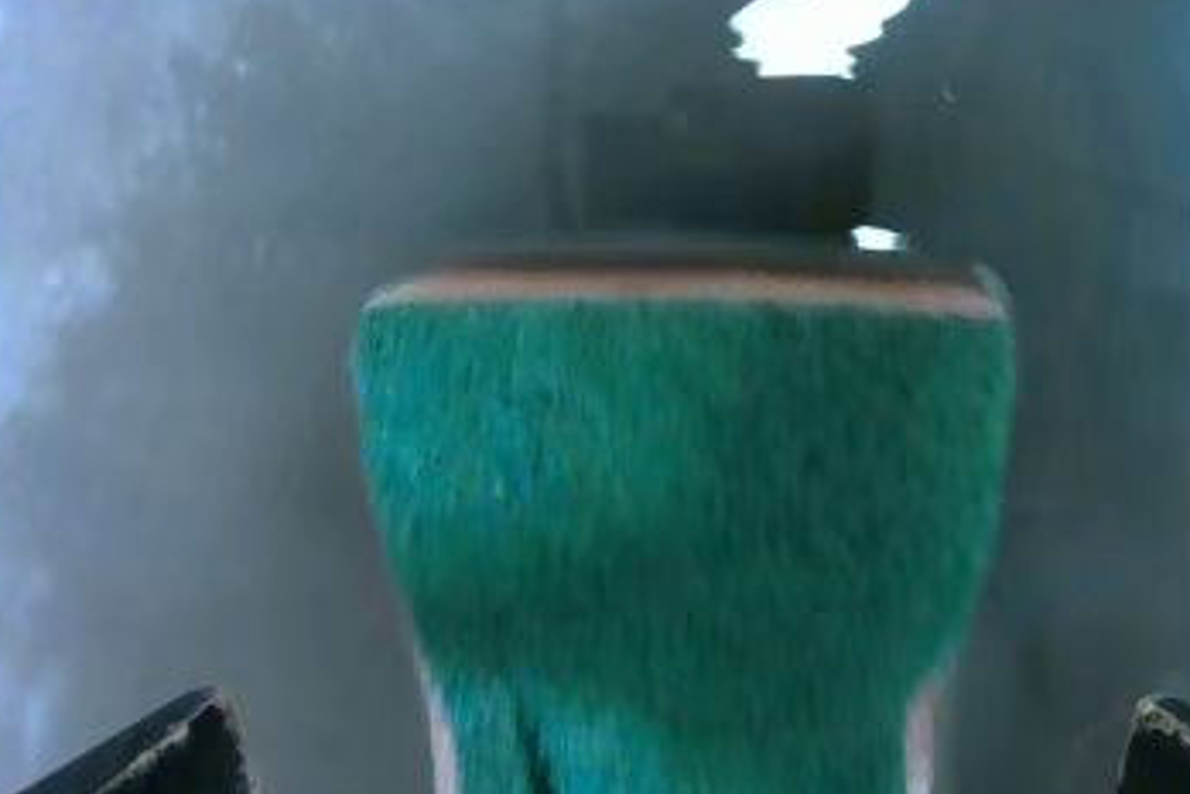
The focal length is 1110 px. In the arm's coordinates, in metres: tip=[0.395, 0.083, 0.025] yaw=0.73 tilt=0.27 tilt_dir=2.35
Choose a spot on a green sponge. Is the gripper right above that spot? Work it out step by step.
Green sponge: at (682, 453)
Spot straight below the gripper: (675, 756)
Offset right in the image: about 0.001 m
Offset up in the image: about 0.028 m
Image right, in the arm's axes = (cos(yaw), sin(yaw)) = (cos(0.73), sin(0.73)) = (0.745, 0.667)
Image up, in the arm's axes = (-sin(yaw), cos(yaw)) = (-0.667, 0.745)
Move = offset right * image right + offset up * image up = 0.001 * (0.745, 0.667) + 0.028 * (-0.667, 0.745) = (-0.018, 0.022) m
New position = tip + move = (0.395, 0.083) + (-0.018, 0.022) = (0.377, 0.105) m
Length of the move = sqrt((-0.018)^2 + 0.022^2) = 0.028 m
Lined up (within 0.02 m)? 0.028 >= 0.02, so no
